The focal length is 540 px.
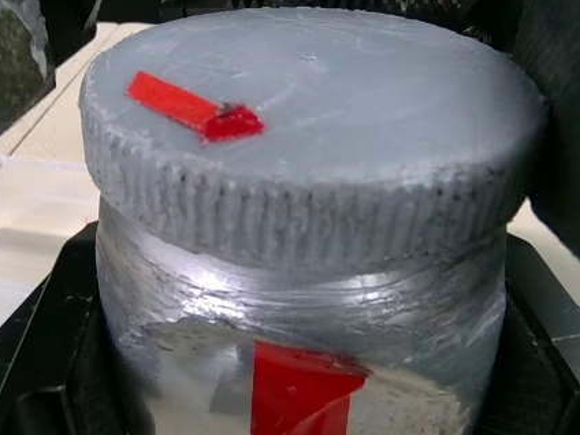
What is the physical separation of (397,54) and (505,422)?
48 mm

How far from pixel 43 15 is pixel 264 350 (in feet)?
0.20

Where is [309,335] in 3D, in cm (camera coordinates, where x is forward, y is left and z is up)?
(5.6, -0.2, -1.2)

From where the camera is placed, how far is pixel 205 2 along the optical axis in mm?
100

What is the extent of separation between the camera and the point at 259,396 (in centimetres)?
6.0

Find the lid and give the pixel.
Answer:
(315, 149)

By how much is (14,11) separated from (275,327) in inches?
2.18

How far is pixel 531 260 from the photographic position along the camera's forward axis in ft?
0.25

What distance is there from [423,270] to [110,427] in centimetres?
4.6

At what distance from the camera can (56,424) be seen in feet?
0.20

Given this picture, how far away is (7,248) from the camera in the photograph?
0.28 metres

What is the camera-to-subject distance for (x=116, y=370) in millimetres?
67

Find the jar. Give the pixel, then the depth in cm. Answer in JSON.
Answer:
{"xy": [307, 404], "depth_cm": 5.9}

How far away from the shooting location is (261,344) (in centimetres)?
5.7

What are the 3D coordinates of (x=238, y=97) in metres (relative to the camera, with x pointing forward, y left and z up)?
(0.056, 0.005, 0.013)

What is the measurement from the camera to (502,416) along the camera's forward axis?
0.07 metres
